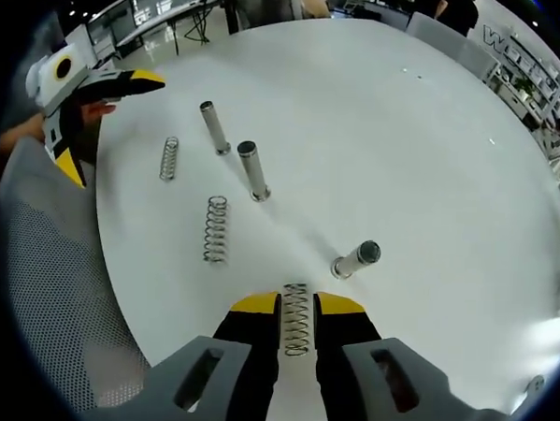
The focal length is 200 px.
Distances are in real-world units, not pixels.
From the spot at (x=186, y=195) to the spot at (x=453, y=154) it is 318 millimetres.
Measured from the camera, the spot at (x=345, y=298) is 93 millimetres away.
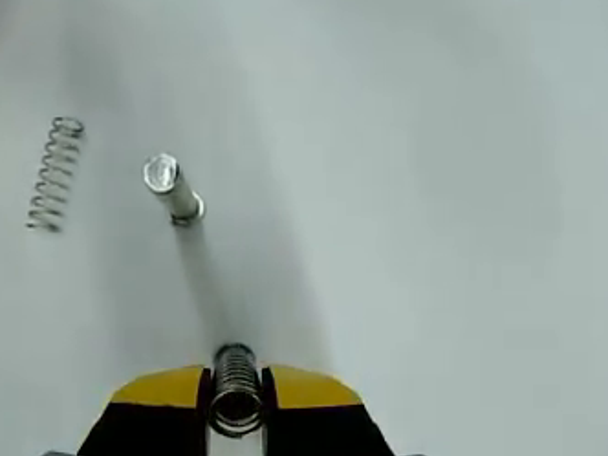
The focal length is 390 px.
From the spot at (x=453, y=376) to the spot at (x=387, y=392) it is 36 millimetres.
Measured from the camera, the spot at (x=308, y=103) is 176 millimetres away.
